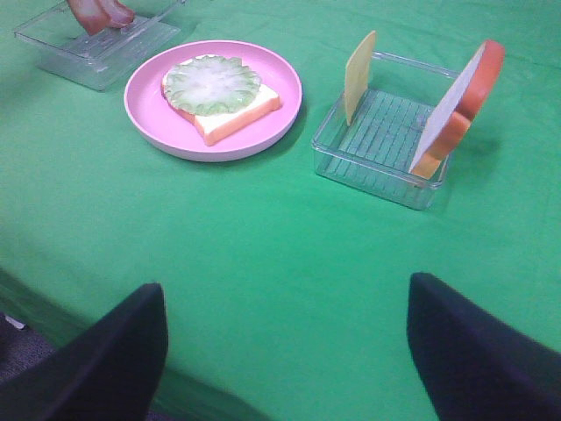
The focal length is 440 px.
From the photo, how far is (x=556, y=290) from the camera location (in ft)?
1.275

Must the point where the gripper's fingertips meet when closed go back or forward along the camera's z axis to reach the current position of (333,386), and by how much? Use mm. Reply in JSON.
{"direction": "forward", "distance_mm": 210}

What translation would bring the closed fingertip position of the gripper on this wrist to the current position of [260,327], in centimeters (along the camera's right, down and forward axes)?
(-1.6, 7.7, 23.7)

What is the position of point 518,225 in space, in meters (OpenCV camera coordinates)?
(0.232, 0.030, 0.432)

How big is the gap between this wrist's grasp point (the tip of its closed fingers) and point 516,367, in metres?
0.061

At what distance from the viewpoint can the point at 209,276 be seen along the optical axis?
15.15 inches

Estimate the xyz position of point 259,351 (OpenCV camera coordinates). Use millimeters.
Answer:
(-17, 123, 345)

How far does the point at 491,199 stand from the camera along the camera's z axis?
453 mm

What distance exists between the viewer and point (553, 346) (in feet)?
1.169

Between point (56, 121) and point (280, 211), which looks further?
point (56, 121)

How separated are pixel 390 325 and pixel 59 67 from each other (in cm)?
50.5

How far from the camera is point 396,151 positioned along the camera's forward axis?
1.616 feet

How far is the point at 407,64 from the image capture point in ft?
1.794

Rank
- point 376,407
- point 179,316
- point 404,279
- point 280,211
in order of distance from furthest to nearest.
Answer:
point 280,211 > point 404,279 > point 179,316 > point 376,407

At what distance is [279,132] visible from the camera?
471 mm

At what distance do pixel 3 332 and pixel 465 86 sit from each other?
1117 mm

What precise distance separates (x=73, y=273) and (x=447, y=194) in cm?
36.6

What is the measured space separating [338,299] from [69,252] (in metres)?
0.243

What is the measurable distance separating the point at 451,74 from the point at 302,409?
40.5 cm

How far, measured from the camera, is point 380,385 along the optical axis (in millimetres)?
332

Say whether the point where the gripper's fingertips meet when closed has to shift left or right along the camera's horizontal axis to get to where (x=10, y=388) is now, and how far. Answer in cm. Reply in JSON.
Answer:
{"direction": "left", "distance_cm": 4.4}

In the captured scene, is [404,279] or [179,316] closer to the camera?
[179,316]

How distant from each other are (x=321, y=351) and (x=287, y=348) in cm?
2.6

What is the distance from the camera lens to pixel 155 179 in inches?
17.89

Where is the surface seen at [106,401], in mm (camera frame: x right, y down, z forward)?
(-32, 38, 82)

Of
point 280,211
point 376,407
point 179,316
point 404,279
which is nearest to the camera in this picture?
point 376,407

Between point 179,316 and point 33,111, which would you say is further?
point 33,111
